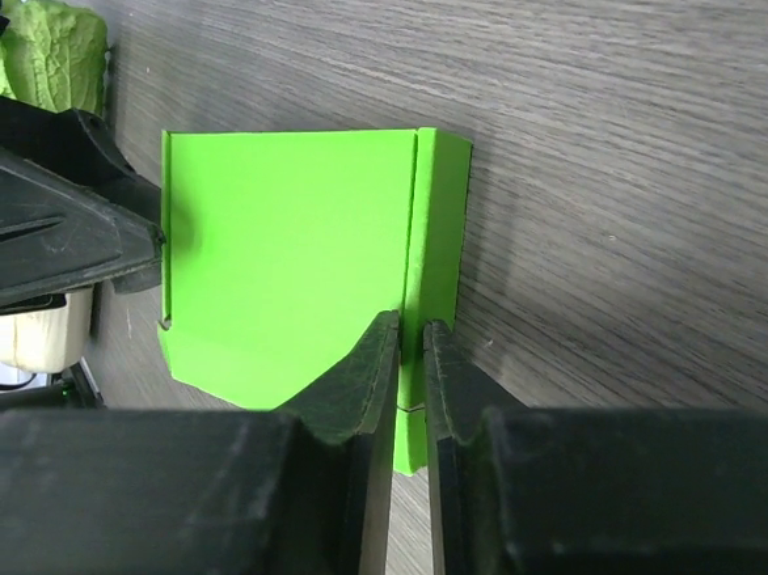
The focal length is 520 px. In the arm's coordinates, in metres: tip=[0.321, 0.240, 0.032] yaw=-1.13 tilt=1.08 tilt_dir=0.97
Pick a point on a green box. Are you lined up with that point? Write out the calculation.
Green box: pixel (304, 233)
Spot straight below the gripper: (411, 328)
Gap right in the picture: about -0.038 m
Gap up in the picture: about 0.029 m
Picture right, in the arm's axes = (cos(yaw), sin(yaw)) = (cos(-1.13), sin(-1.13)) = (0.427, -0.904)
Picture up, in the arm's axes = (-sin(yaw), cos(yaw)) = (0.904, 0.427)
Move = gap right * picture right + gap up * picture up = -0.038 * (0.427, -0.904) + 0.029 * (0.904, 0.427) = (0.010, 0.047) m
Target = tip + move = (0.321, 0.240) + (0.010, 0.047) = (0.331, 0.287) m
Distance to move = sqrt(0.010^2 + 0.047^2) = 0.048 m
Lined up (within 0.02 m)? 0.048 >= 0.02, so no
